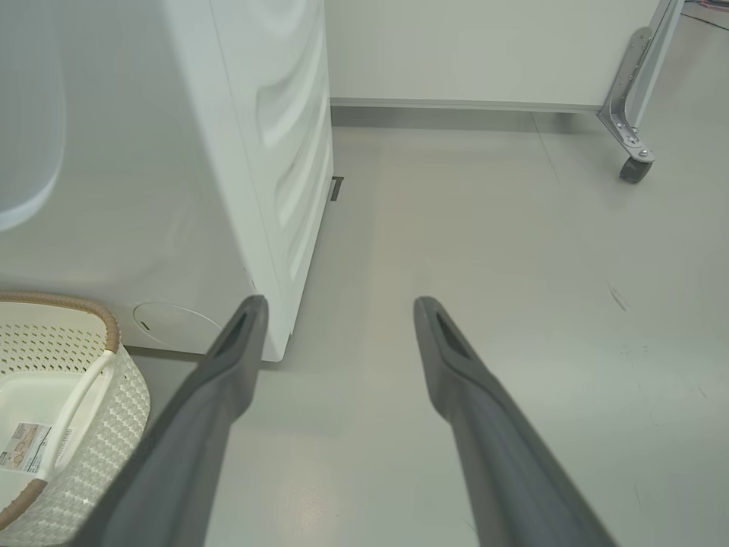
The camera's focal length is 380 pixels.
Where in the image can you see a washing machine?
(266, 114)

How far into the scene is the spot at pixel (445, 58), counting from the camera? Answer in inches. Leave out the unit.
28.4

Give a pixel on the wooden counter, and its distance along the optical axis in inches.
Can't see any wooden counter.

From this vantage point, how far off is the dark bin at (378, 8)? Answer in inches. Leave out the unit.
Can't see any dark bin.

